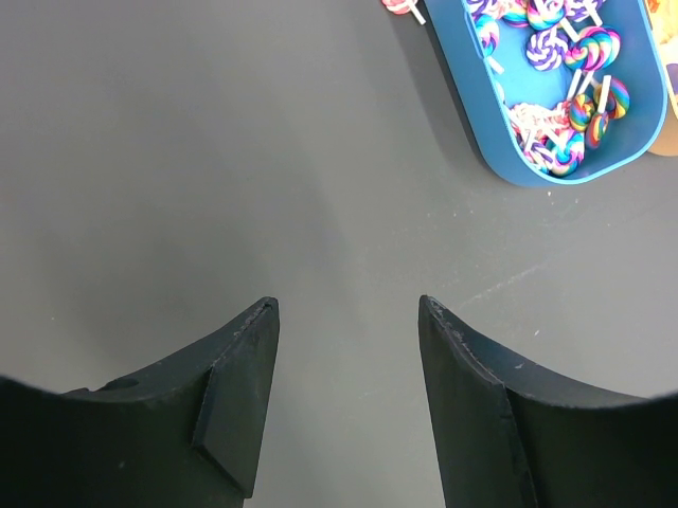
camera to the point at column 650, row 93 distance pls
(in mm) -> 238 mm.
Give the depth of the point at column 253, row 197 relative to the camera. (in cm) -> 23.7 cm.
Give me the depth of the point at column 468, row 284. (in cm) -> 26.5 cm.
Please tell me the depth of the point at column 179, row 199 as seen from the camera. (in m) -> 0.230 m.
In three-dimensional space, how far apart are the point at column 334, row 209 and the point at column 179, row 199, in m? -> 0.088 m.
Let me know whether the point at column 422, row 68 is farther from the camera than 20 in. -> Nope.
